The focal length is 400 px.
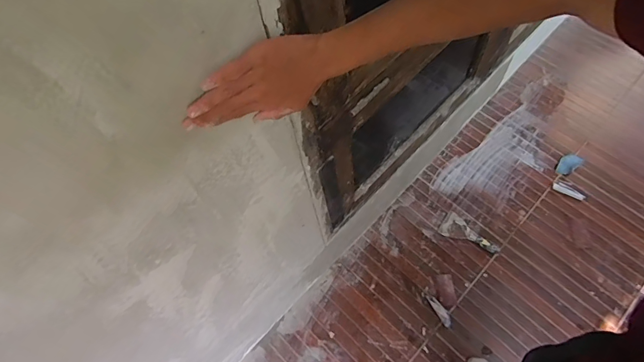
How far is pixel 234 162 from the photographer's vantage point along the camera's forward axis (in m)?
0.570

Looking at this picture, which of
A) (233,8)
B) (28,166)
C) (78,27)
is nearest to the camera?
(78,27)

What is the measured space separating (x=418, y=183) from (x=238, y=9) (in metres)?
1.215

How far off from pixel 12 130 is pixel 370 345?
3.955 ft

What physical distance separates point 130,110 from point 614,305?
1.489 m

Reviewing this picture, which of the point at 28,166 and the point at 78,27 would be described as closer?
the point at 78,27

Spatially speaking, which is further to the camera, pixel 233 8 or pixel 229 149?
pixel 229 149

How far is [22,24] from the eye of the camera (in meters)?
0.276

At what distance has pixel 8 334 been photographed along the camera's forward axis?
453 millimetres

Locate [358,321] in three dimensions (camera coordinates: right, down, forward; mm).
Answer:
(119, 454, 1338)

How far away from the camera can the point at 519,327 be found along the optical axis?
4.216ft

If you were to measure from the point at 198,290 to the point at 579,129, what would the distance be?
1.526 m

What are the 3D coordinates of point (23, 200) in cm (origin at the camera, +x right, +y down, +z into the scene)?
(-26.9, 1.7, 36.4)

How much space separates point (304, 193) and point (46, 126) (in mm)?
541

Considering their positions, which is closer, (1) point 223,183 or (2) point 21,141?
(2) point 21,141

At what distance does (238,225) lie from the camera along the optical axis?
27.92 inches

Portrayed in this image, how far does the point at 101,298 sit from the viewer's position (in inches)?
21.44

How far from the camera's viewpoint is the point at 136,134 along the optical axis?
1.363 feet

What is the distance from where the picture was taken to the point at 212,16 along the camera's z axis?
37.9cm

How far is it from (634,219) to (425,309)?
77.7 cm

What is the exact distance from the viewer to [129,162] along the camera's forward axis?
1.430 feet

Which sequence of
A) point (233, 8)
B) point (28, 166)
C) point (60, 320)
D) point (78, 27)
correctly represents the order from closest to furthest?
1. point (78, 27)
2. point (28, 166)
3. point (233, 8)
4. point (60, 320)

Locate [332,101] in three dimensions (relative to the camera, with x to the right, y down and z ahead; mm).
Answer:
(18, -133, 669)
